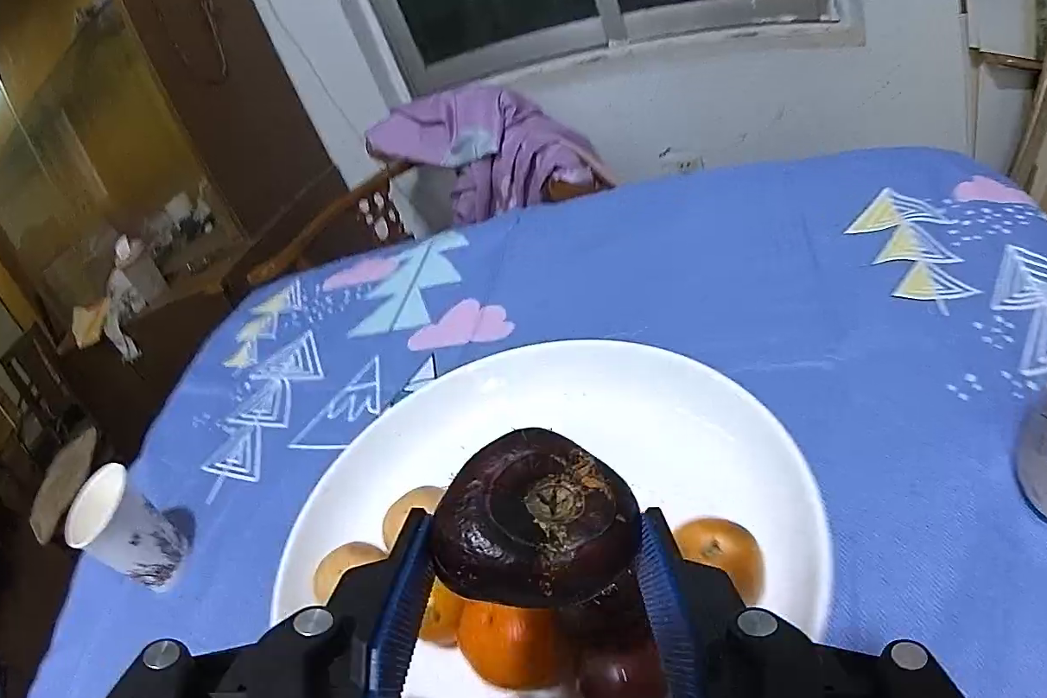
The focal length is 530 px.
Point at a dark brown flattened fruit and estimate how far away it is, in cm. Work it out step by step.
Position in the image: (535, 539)
Edges: (438, 503), (640, 536)
Apparent size = √((640 − 438)² + (536 − 503)²) = 205 px
Physical size ≈ 4.5 cm
Distance from the camera = focal length × physical size ÷ apparent size = 530 × 4.5 ÷ 205 = 11.6 cm
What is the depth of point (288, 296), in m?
0.55
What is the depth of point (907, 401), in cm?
23.6
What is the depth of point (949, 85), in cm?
83.0
